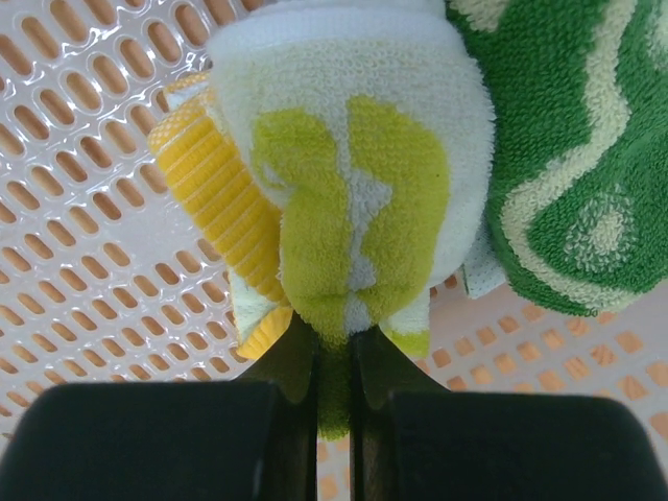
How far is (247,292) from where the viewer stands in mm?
127

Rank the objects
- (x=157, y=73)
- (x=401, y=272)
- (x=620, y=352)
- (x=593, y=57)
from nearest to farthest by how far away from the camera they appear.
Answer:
1. (x=593, y=57)
2. (x=401, y=272)
3. (x=157, y=73)
4. (x=620, y=352)

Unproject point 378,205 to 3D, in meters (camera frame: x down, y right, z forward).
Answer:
(-0.011, 0.008, 0.092)

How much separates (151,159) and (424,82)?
0.304ft

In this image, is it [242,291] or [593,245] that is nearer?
[593,245]

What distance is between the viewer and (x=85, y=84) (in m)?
0.120

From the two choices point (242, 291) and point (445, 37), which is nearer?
point (445, 37)

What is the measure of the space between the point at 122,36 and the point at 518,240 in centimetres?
12.4

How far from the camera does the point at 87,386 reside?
0.109 feet

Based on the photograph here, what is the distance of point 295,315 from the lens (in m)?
0.119

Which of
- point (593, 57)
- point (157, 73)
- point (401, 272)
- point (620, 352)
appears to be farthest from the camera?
point (620, 352)

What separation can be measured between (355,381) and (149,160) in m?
0.101

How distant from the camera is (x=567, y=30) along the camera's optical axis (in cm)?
7.7

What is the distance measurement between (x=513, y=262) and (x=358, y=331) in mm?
46

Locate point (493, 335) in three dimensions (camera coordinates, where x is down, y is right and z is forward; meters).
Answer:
(0.035, 0.065, 0.174)

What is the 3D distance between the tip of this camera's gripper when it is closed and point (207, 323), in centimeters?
5.6

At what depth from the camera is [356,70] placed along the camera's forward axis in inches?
3.18

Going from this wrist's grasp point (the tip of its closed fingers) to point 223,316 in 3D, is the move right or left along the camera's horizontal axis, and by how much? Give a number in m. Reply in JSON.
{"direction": "left", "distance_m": 0.046}

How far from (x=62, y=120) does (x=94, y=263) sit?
5.0cm

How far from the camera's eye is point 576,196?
0.095 meters

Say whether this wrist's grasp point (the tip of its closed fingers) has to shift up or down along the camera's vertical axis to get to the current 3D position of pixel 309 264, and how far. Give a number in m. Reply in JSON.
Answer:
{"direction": "up", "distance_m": 0.018}

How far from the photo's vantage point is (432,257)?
10.3cm

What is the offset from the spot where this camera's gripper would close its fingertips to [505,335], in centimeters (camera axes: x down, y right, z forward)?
(1.4, 7.1, 2.3)

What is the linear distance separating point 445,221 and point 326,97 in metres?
0.041

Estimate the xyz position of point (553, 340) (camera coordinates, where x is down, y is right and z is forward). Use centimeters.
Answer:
(3.5, 8.5, 16.2)

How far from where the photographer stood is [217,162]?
0.104m

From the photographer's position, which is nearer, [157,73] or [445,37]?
[445,37]
